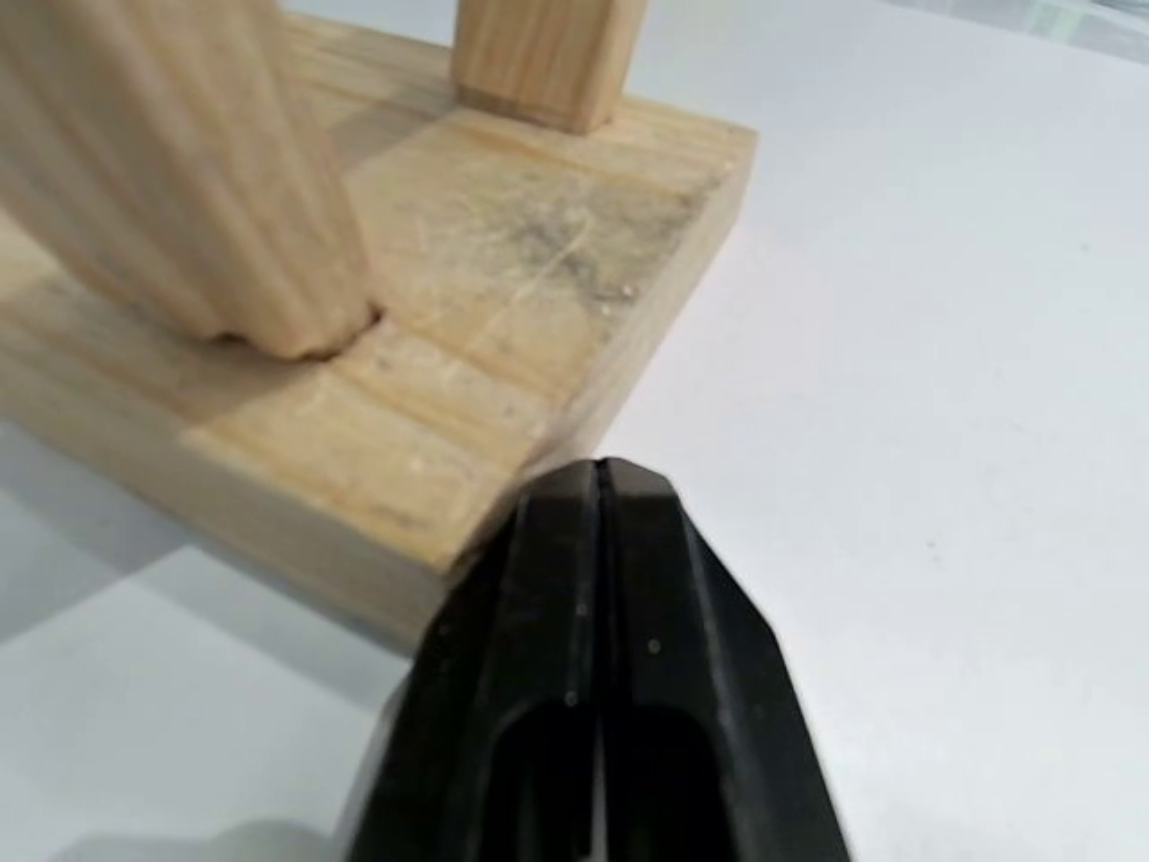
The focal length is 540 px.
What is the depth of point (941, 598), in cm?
9.7
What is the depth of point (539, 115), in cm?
13.9
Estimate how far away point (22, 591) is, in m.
0.09
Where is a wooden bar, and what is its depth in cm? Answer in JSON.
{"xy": [544, 61], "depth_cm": 13.1}
